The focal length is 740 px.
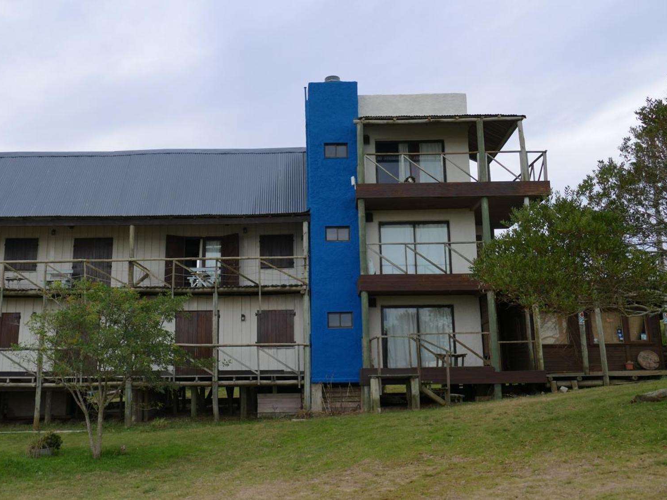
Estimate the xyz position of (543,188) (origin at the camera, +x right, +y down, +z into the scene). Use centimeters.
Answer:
(658, -193, 2366)

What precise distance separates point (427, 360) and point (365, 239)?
4268 millimetres

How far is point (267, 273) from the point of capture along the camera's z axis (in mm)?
25549

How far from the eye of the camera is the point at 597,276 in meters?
14.8

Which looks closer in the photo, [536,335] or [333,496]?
[333,496]

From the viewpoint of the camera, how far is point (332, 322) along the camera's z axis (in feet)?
78.9

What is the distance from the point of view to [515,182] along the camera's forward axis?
78.0 ft

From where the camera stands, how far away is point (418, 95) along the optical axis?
26.5 meters

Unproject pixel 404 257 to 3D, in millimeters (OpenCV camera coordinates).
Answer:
(2299, 244, 24066)

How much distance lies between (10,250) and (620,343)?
69.0 feet

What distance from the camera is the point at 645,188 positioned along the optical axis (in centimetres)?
1655

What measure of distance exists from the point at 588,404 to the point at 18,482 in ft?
41.0

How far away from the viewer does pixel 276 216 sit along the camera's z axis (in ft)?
81.9

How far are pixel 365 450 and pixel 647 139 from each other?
29.4ft

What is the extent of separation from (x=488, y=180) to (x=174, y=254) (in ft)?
35.9

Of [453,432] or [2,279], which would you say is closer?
[453,432]

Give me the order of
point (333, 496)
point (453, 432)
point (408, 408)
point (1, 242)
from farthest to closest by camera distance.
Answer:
point (1, 242) → point (408, 408) → point (453, 432) → point (333, 496)

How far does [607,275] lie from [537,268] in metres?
1.31

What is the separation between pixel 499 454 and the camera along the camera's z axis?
14.3m

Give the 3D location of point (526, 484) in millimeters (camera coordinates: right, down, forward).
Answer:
(3075, 3746, 11989)

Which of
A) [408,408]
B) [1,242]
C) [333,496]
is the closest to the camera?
[333,496]

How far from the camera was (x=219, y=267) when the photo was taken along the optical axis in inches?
1000

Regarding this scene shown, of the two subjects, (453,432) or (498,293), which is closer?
(453,432)
